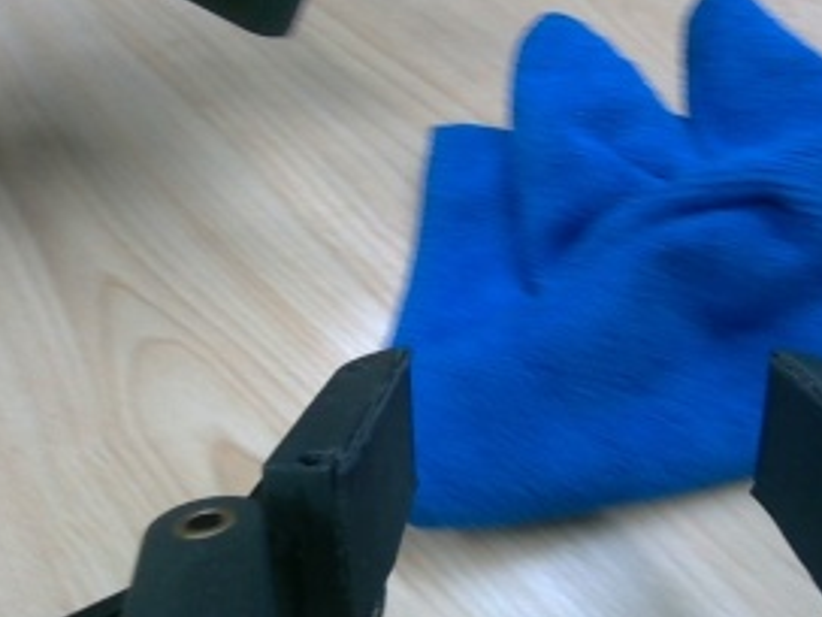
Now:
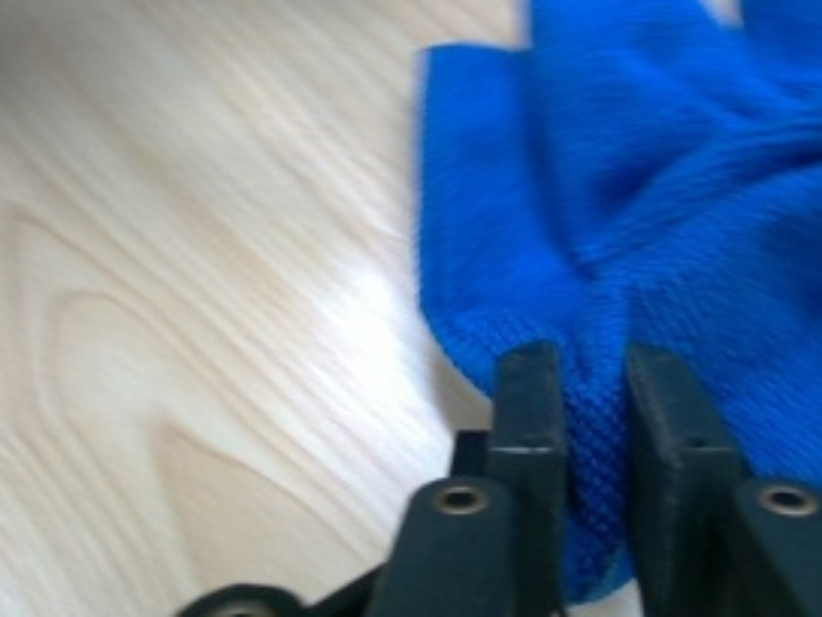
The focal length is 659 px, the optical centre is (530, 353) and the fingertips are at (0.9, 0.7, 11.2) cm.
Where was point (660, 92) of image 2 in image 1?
[600, 160]
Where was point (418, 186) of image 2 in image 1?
[416, 243]
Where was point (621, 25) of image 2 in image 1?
[578, 110]
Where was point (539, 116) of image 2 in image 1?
[513, 181]
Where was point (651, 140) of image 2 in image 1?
[593, 198]
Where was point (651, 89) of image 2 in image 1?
[594, 158]
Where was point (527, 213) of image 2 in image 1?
[499, 255]
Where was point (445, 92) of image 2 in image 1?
[444, 162]
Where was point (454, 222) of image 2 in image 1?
[438, 264]
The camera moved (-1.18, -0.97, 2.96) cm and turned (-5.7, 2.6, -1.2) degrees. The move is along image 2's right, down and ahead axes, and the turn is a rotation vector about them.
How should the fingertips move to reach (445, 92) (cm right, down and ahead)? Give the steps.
Same point in image 1: (444, 162)
Lens distortion: small
Without the rotation = (444, 162) rotated by (5.7, -2.6, 1.2) degrees = (415, 85)
Shift in x = 415 - 445 = -30 px
Pixels from centre = 415 - 530 = -115 px
Depth = (focal length * move right - pixels from centre * move ahead) / shift = (659 * (-1.18) - (-115) * 2.96) / (-30) = (-777.62 - (-340.4)) / (-30) = -437.22 / (-30) = 14.6 cm
Right of the camera = (x - centre x) * depth / focal length = (445 - 530) * 14.6 / 659 = -1.9 cm
Down from the camera = (y - centre y) * depth / focal length = (92 - 353) * 14.6 / 659 = -5.8 cm
Offset = (right, down, depth) - fingertips = (-1.9, -5.8, 14.6) - (0.9, 0.7, 11.2) = (-2.8, -6.5, 3.4) cm
Would closing now pinch that exact spot? no
